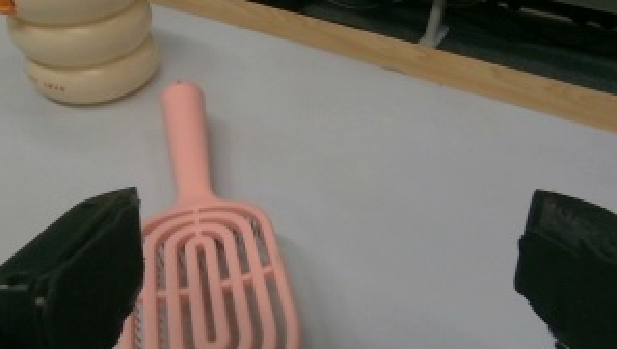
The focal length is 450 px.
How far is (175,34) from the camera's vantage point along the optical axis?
1.413 ft

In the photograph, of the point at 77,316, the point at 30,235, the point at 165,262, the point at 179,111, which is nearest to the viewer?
the point at 77,316

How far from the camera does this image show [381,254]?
25.8 cm

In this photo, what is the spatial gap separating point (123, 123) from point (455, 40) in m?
1.694

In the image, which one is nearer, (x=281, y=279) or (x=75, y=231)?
(x=75, y=231)

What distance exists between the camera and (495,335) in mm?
225

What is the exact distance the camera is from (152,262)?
204 millimetres

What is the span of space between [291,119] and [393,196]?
0.102m

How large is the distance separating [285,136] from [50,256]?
269 mm

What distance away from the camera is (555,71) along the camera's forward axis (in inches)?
65.00

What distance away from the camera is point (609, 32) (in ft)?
6.103

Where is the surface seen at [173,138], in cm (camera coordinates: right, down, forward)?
(-8.4, -2.3, 27.7)

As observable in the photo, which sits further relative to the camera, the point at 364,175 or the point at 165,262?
the point at 364,175

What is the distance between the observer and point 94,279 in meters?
0.070

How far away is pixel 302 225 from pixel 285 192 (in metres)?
0.029

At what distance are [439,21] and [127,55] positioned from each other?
1.516m

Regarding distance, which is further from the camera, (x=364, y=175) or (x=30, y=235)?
(x=364, y=175)

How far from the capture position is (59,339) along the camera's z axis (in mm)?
61

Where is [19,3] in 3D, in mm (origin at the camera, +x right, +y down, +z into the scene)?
(-185, -110, 280)

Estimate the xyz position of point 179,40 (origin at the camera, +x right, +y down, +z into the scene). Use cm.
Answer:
(-12.2, -12.6, 42.2)

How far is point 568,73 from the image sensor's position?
1645 millimetres

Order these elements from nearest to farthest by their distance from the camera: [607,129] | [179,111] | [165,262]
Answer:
[165,262] → [179,111] → [607,129]

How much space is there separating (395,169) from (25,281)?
0.889ft
